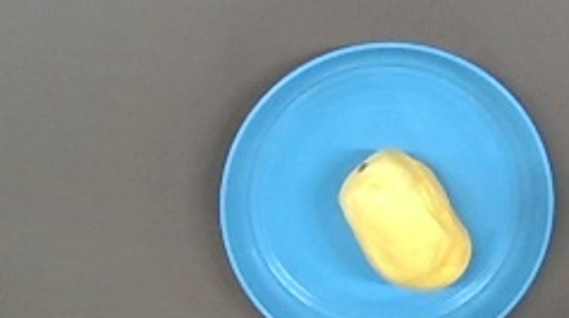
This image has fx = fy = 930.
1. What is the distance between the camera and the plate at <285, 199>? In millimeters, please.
~565 mm.
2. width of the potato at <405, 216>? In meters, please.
~0.057 m.
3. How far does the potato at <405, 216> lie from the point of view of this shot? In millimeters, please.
~520 mm.
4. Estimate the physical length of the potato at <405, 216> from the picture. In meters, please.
~0.087 m.
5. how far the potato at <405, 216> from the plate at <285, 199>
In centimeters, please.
~8.4 cm.
